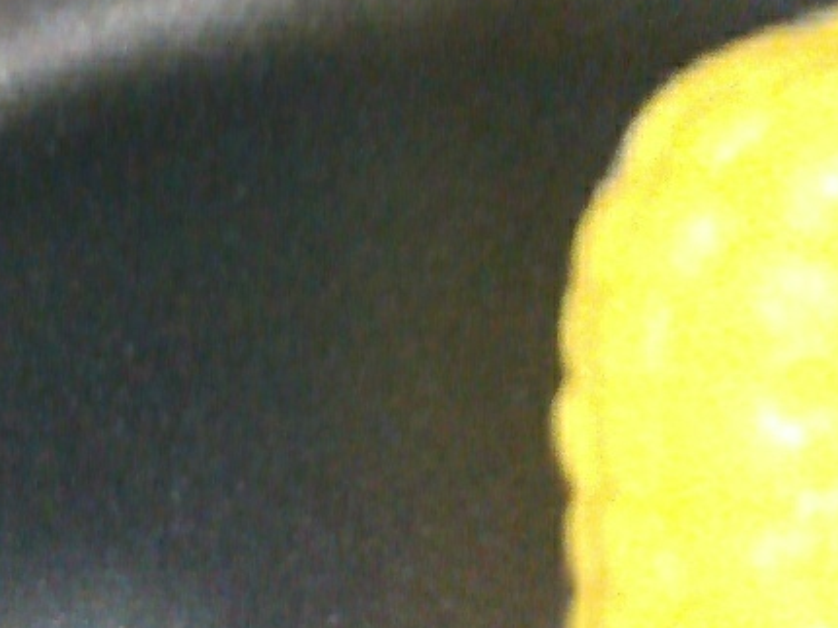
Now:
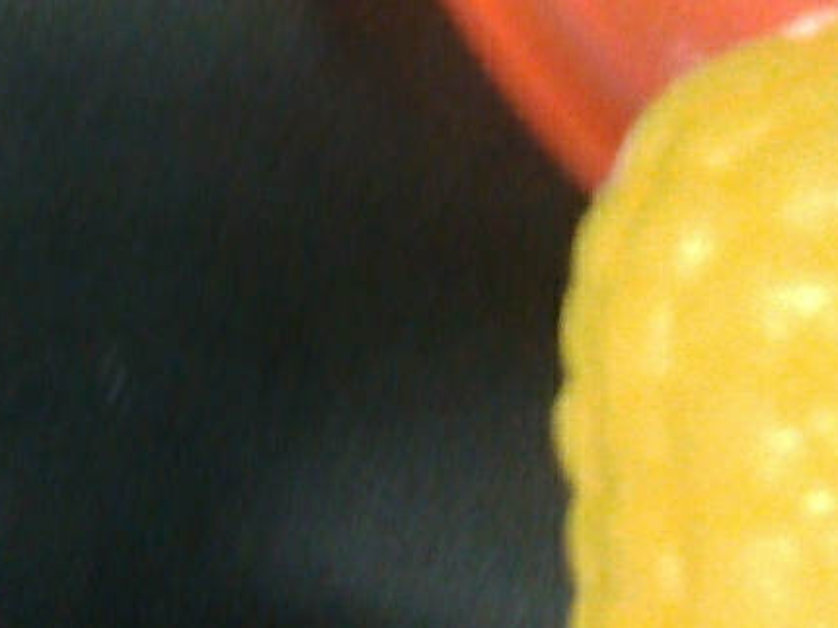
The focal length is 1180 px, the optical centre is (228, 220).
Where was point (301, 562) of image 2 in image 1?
out of view
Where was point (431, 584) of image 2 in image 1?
out of view
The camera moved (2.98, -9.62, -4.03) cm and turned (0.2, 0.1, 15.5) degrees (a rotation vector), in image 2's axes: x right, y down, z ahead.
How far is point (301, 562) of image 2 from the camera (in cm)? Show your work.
Match in image 1: out of view, so can't triangulate
Estimated depth ≈ 13.2 cm
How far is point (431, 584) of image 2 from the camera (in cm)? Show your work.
Match in image 1: out of view, so can't triangulate
Estimated depth ≈ 13.2 cm
